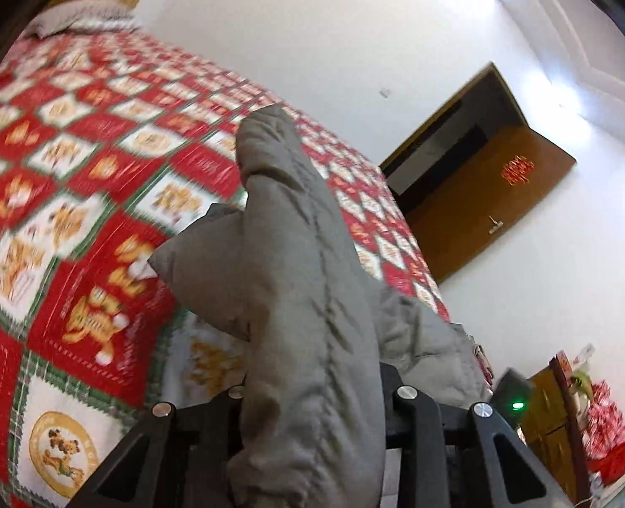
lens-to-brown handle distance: not visible
camera range to the spot at (450, 274): 6.7 feet
the bedspread at (120, 280) distance from viewpoint: 0.5 feet
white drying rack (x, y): not in frame
can see the red ornament: Y
Euclidean the spot at (528, 217)–the spot at (314, 411): 7.8 feet
camera-to-brown door distance: 6.3 feet
